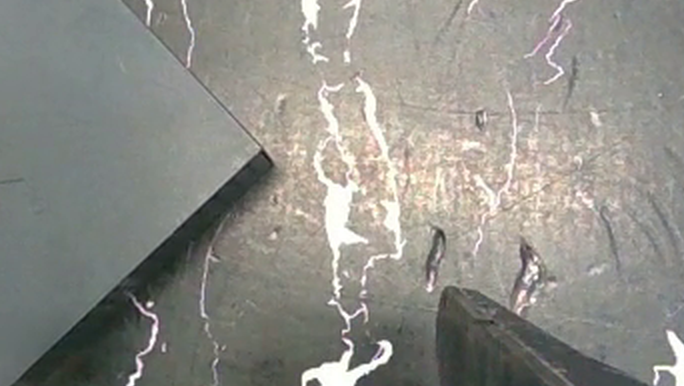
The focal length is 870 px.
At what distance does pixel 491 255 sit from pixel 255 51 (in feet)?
0.248

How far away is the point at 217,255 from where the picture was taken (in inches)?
8.33

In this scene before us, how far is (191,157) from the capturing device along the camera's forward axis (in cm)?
18.8

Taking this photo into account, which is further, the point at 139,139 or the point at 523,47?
the point at 523,47

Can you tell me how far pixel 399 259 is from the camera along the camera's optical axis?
21.0 cm

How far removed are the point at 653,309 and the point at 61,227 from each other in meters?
0.136

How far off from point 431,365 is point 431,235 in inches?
1.20

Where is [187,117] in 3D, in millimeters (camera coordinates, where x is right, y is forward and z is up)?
(-34, 189, 17)

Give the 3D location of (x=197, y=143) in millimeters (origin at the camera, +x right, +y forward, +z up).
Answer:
(-32, 188, 11)

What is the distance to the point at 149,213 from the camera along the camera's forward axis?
0.612 feet

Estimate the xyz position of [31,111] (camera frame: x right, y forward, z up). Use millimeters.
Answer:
(-71, 190, 19)

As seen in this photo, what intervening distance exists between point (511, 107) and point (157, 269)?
0.309 feet

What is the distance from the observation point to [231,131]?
0.188 m

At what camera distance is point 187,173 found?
0.187 m

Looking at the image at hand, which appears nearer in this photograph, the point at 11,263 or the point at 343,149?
the point at 11,263

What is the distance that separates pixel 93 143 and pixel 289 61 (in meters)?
0.055

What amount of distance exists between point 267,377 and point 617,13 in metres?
0.120

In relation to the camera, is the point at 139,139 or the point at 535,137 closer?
the point at 139,139

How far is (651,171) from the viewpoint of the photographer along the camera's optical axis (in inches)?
8.31

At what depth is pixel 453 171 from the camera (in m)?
0.212

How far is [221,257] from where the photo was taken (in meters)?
0.212
